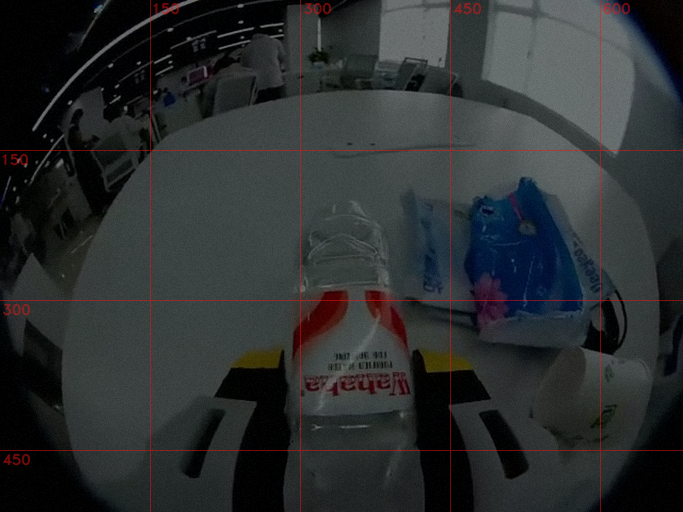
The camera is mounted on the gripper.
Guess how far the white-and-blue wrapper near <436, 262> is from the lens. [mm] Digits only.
145
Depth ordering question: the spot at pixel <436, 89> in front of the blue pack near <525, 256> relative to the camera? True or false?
false
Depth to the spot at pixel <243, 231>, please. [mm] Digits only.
187
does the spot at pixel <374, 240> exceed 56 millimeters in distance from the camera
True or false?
true
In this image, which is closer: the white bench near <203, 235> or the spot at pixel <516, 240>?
spot at pixel <516, 240>
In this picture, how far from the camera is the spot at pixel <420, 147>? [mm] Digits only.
313
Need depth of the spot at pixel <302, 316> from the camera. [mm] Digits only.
86
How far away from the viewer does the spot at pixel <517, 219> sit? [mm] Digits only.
135
